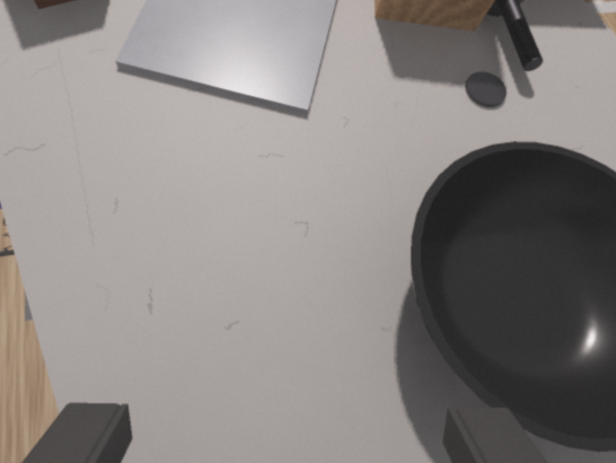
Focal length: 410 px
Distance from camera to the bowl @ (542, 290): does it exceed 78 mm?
Yes
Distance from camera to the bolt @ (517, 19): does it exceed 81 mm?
Yes
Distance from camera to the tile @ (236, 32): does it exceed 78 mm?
Yes
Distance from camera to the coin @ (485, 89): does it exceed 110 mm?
Yes
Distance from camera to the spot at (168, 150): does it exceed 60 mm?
Yes
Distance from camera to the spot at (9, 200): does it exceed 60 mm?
Yes
